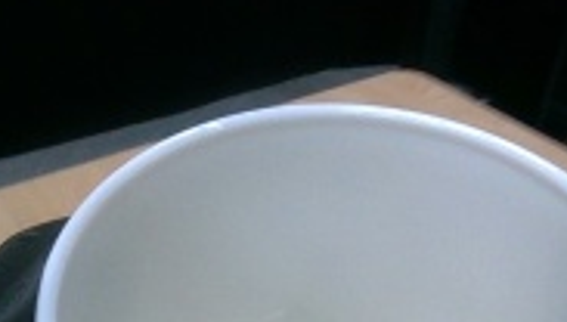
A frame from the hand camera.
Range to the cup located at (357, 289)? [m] 0.116 m.
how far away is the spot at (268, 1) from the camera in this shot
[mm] 1196 mm.
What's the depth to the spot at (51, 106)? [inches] 39.5 in.
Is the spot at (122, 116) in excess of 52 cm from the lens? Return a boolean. True
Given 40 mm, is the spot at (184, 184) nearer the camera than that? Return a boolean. False
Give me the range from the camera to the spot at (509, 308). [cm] 9.6 cm.
